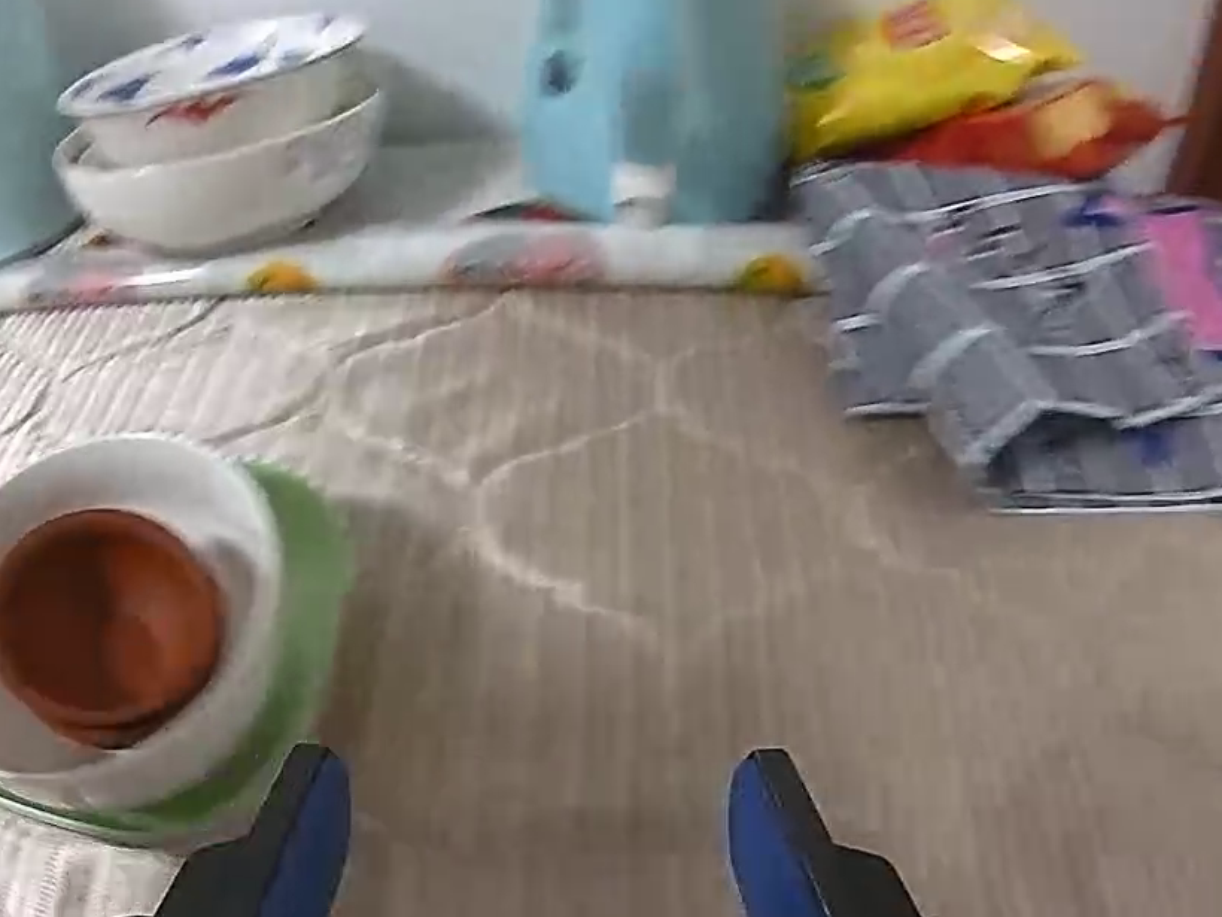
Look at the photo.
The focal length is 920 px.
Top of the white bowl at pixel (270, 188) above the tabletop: 7.2 cm
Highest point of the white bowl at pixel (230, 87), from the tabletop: 11.1 cm
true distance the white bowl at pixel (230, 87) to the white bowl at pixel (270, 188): 5.7 cm
